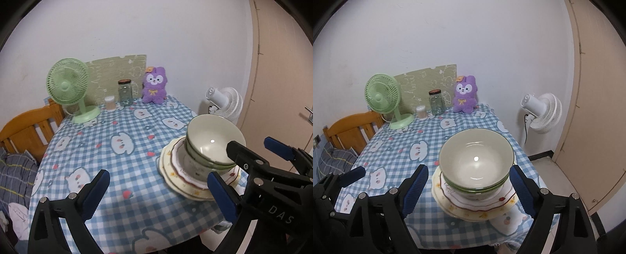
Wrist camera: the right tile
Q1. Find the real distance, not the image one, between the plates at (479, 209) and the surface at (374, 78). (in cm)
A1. Close to 64 centimeters.

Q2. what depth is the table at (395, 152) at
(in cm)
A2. It's 42 centimeters away.

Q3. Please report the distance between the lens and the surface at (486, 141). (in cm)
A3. It's 24 centimeters away.

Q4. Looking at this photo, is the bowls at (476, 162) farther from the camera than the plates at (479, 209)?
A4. Yes.

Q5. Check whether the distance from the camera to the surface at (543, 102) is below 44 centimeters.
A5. No.

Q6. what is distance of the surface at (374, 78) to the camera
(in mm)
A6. Depth: 387 millimeters.

